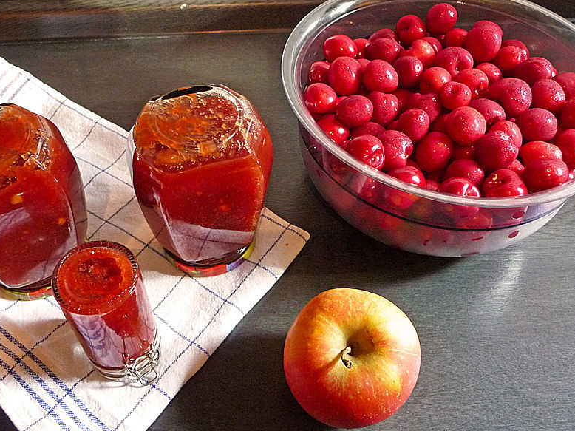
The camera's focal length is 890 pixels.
<question>Tell me if the second large glass jar at x=202, y=174 would slide into a 20 cm opening without touching the sides.</question>
<answer>yes</answer>
<question>Find the depth of the large glass jar at x=4, y=195. A rough figure will do.</question>
<answer>The large glass jar at x=4, y=195 sits about 50 cm away.</answer>
<question>Tell me the distance from the viewpoint to the pile of cherry at x=452, y=107. A rough figure will do.</question>
<answer>Approximately 58 cm.</answer>
<question>What is the depth value of the metal clasp on small jar at x=144, y=366? A rough figure will do.</question>
<answer>The metal clasp on small jar at x=144, y=366 sits about 54 cm away.</answer>
